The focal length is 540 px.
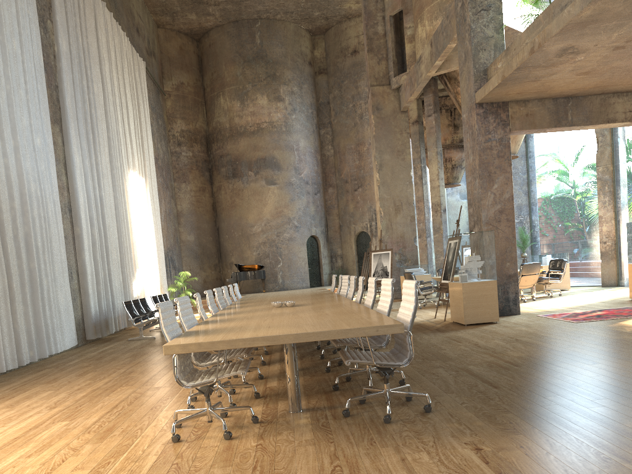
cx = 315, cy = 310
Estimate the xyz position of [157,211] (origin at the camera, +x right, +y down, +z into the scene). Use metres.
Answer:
(-5.43, -3.40, 18.62)

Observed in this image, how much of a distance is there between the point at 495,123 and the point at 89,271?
8668 millimetres

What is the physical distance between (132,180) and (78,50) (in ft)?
13.4

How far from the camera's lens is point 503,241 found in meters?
9.90

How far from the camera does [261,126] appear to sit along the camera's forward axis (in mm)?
22589

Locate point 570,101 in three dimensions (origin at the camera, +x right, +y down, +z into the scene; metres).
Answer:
(4.59, -3.76, 9.78)

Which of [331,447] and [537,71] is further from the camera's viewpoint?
[537,71]

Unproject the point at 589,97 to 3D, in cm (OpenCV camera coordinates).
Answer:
(494, -385, 979)

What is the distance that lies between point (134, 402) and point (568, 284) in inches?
498

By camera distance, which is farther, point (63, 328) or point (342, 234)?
point (342, 234)

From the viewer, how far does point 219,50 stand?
74.6 feet

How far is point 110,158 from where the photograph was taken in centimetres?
1382

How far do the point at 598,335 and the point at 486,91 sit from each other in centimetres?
464

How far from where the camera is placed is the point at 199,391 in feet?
13.1

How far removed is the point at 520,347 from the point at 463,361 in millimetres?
1004

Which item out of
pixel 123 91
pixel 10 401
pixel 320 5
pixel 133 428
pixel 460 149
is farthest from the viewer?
pixel 320 5

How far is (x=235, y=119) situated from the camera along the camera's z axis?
22741 mm

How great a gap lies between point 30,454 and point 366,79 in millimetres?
22214

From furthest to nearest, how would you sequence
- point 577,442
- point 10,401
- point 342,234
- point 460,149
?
point 342,234
point 460,149
point 10,401
point 577,442

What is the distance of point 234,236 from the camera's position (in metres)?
23.4

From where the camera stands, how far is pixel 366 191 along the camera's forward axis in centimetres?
2344

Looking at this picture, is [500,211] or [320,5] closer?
[500,211]

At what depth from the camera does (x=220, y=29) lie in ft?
74.1
